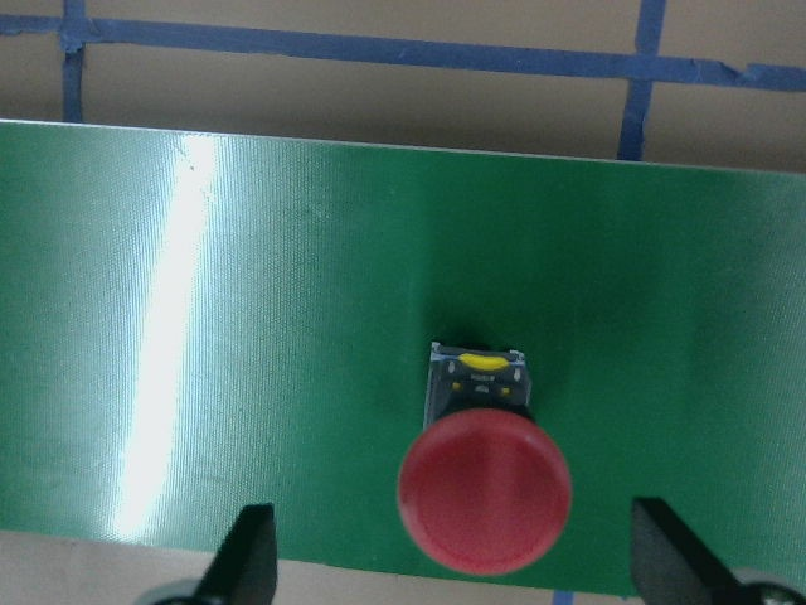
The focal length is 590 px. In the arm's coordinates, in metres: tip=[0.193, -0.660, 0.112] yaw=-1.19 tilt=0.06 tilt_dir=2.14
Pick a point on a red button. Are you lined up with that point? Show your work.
Red button: at (485, 479)
Going straight down, the gripper lands at: (448, 513)
Offset right in the picture: about 0.010 m
Offset up in the picture: about 0.011 m
Picture right, in the arm's axes = (cos(yaw), sin(yaw)) = (cos(-1.19), sin(-1.19)) = (0.372, -0.928)
Picture up, in the arm's axes = (-sin(yaw), cos(yaw)) = (0.928, 0.372)
Move = offset right * picture right + offset up * picture up = 0.010 * (0.372, -0.928) + 0.011 * (0.928, 0.372) = (0.014, -0.005) m
New position = tip + move = (0.193, -0.660) + (0.014, -0.005) = (0.207, -0.665) m
Length of the move = sqrt(0.014^2 + (-0.005)^2) = 0.015 m
Lined up (within 0.02 m)? 0.015 < 0.02, so yes
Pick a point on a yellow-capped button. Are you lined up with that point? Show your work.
Yellow-capped button: at (480, 362)
Going straight down, the gripper lands at: (448, 513)
Offset right in the picture: about 0.010 m
Offset up in the picture: about 0.036 m
Picture right, in the arm's axes = (cos(yaw), sin(yaw)) = (cos(-1.19), sin(-1.19)) = (0.372, -0.928)
Picture up, in the arm's axes = (-sin(yaw), cos(yaw)) = (0.928, 0.372)
Move = offset right * picture right + offset up * picture up = 0.010 * (0.372, -0.928) + 0.036 * (0.928, 0.372) = (0.037, 0.004) m
New position = tip + move = (0.193, -0.660) + (0.037, 0.004) = (0.230, -0.656) m
Length of the move = sqrt(0.037^2 + 0.004^2) = 0.037 m
Lined up (within 0.02 m)? 0.037 >= 0.02, so no
